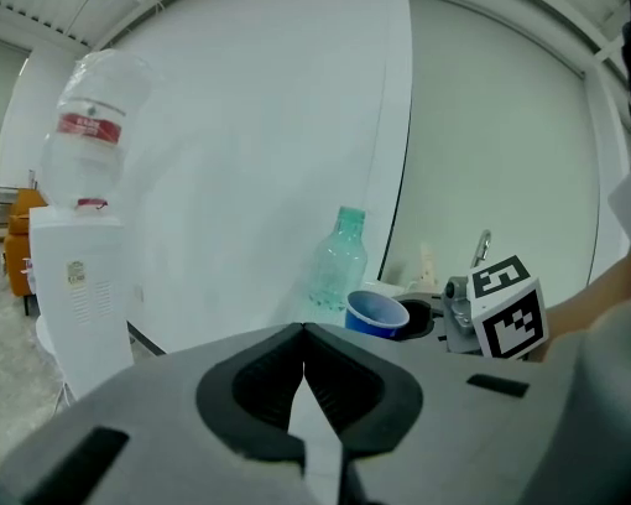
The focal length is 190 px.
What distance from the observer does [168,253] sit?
69.8 cm

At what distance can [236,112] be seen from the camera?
557mm

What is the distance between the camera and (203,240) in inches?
25.66

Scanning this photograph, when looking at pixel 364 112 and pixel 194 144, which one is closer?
pixel 364 112

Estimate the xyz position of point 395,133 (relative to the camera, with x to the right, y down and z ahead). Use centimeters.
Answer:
(25.3, -36.1, 48.7)

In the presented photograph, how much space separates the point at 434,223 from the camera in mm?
634

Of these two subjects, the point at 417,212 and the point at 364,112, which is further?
the point at 417,212

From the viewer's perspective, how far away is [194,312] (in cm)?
71.3

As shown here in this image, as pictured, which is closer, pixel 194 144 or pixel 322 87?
pixel 322 87

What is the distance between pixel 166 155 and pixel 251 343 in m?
0.984

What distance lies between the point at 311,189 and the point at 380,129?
0.292m

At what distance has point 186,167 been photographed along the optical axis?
24.60 inches

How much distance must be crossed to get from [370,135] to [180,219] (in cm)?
79.4

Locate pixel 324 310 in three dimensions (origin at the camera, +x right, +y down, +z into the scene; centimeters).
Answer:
(2.2, 13.4, 42.9)

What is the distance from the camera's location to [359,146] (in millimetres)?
512

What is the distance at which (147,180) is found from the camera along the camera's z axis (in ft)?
2.213

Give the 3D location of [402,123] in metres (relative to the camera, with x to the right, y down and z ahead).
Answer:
(0.280, -0.395, 0.477)

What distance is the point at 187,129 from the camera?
0.602 metres

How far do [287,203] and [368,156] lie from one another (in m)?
0.290

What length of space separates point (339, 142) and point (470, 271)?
0.506 meters

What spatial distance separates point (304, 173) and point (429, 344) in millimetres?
537
